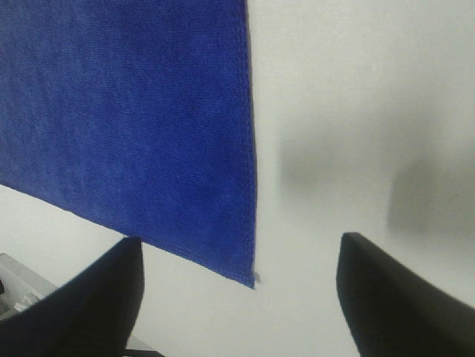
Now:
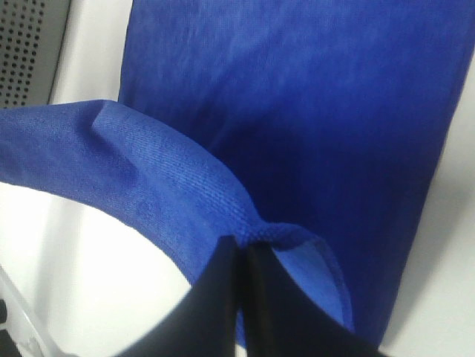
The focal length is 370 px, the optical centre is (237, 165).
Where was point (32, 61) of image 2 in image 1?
out of view
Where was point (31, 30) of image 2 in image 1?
out of view
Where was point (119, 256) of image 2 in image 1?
out of view
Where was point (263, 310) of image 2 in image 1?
on the gripper
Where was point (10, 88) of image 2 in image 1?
out of view
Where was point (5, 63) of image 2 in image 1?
out of view
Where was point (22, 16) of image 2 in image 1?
out of view
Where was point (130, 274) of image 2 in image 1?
out of view
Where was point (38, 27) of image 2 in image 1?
out of view
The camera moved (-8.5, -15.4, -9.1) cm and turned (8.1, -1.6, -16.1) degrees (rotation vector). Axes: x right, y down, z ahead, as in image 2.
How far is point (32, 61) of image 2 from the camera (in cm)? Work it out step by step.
Same point in image 1: out of view, so can't triangulate
Depth ≈ 46.7 cm
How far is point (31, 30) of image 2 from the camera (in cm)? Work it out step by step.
Same point in image 1: out of view, so can't triangulate
Depth ≈ 44.4 cm
